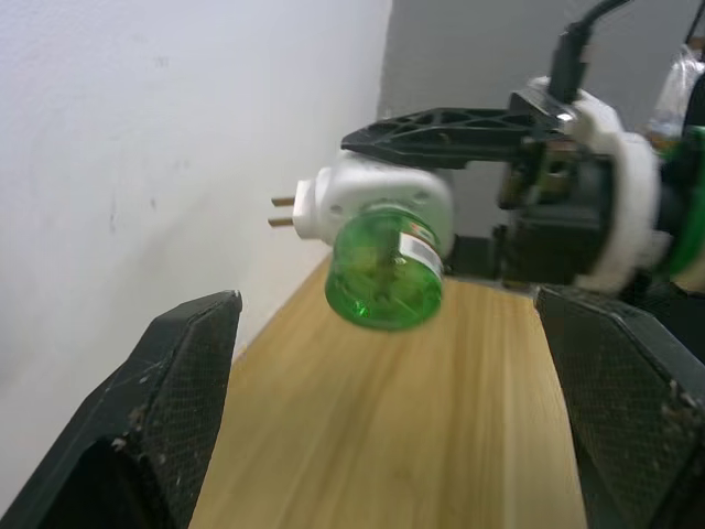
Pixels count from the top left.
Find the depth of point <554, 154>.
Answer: 14.9cm
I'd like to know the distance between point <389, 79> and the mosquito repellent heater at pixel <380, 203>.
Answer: 55.6cm
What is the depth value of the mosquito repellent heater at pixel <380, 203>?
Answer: 15.4cm
